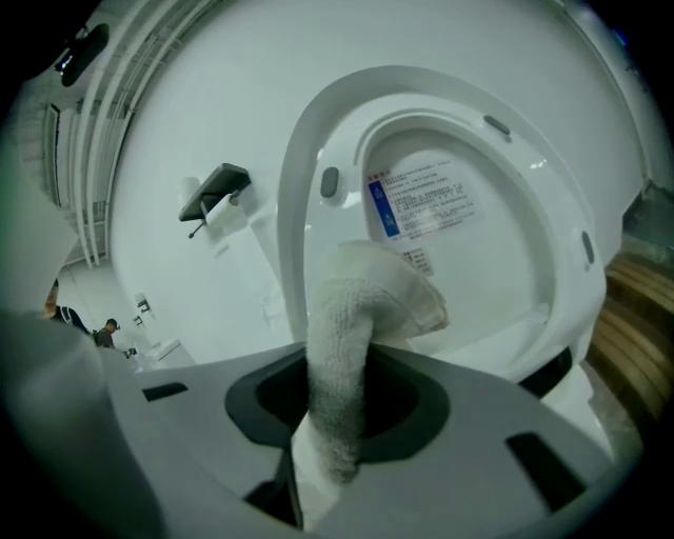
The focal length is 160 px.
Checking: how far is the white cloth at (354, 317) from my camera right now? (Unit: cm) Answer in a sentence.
The white cloth at (354, 317) sits about 7.8 cm away.

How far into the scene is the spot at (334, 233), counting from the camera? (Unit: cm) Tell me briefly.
15.8 cm, roughly.

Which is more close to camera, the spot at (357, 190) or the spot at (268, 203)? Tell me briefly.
Closer: the spot at (357, 190)

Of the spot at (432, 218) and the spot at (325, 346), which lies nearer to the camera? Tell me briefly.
the spot at (325, 346)

